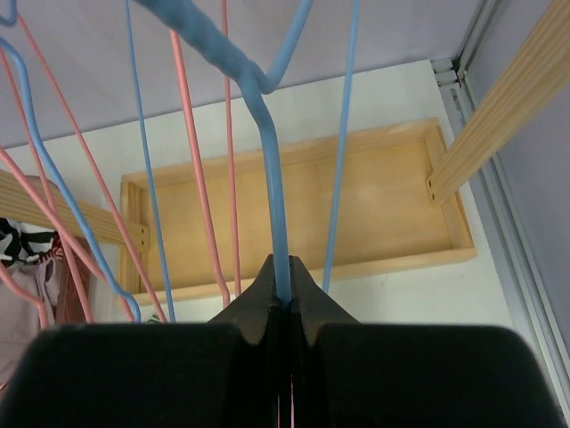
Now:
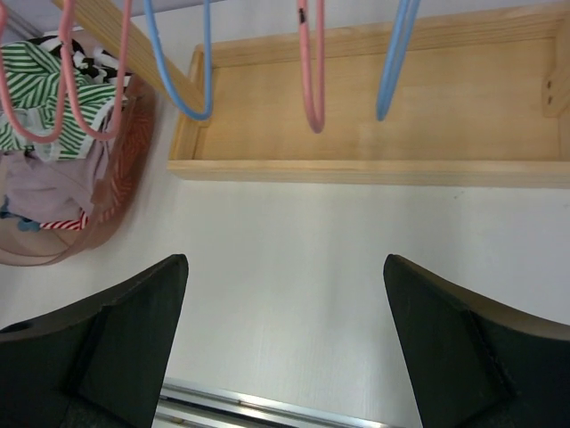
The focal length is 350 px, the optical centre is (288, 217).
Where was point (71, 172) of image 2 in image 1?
[12, 334]
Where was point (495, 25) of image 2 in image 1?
[381, 138]
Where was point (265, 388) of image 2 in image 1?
out of view
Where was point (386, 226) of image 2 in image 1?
hidden
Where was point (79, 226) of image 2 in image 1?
hidden
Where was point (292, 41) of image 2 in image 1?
[213, 164]
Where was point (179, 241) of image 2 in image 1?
hidden
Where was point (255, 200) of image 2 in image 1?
[210, 316]
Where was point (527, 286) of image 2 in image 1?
hidden
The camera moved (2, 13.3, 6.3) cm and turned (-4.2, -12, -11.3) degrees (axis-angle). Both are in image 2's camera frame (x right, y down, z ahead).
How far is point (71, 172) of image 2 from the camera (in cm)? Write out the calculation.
Match in image 1: (12, 334)
Lens distortion: small
Without the rotation = (12, 334) rotated by (4.2, 12, 11.3) degrees = (106, 252)
Disparity in y = 252 - 172 = 80 px
Pixels from centre = 252 - 217 = 35 px
Depth = (focal length * move down - pixels from centre * move ahead) / disparity = (350 * 13.3 - 35 * 6.3) / 80 = (4655 - 220.5) / 80 = 4434.5 / 80 = 55.4 cm
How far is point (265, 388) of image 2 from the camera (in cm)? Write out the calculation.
Match in image 1: out of view, so can't triangulate
Depth ~ 47.1 cm
